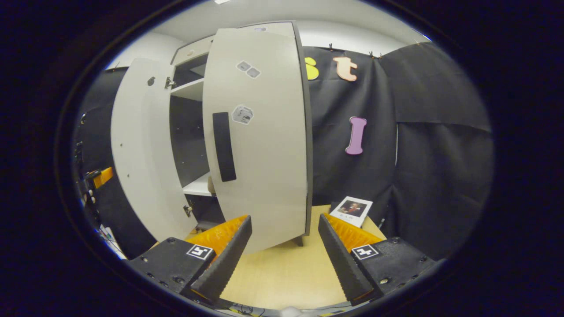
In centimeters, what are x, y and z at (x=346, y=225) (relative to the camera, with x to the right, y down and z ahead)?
(5.8, 6.5, 10.5)

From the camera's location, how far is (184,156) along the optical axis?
0.49 meters

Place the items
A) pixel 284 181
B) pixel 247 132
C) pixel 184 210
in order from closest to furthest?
pixel 247 132, pixel 284 181, pixel 184 210

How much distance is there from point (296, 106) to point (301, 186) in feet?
0.83

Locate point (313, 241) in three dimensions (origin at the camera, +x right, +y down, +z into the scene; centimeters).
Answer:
(14.2, 40.5, 52.5)

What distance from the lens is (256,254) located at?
453mm

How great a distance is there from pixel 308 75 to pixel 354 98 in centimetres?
37.9

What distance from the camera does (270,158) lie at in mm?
334

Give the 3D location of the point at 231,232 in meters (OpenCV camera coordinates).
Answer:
(-0.044, 0.070, 0.102)

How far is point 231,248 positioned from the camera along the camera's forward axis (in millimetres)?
80

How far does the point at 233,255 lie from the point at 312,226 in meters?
0.67

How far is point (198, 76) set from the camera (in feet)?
1.61

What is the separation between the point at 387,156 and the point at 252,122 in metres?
1.02

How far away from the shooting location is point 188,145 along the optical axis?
52.1cm

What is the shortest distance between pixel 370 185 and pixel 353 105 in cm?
69.0

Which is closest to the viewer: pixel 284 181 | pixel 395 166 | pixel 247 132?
pixel 247 132

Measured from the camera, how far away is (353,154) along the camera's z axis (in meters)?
0.89

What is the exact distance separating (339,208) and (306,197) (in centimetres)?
35.2

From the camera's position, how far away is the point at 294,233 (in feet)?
1.42

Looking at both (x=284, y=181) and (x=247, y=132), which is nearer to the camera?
(x=247, y=132)

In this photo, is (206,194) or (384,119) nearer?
(206,194)

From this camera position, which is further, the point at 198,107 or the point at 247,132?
the point at 198,107

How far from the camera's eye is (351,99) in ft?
2.65
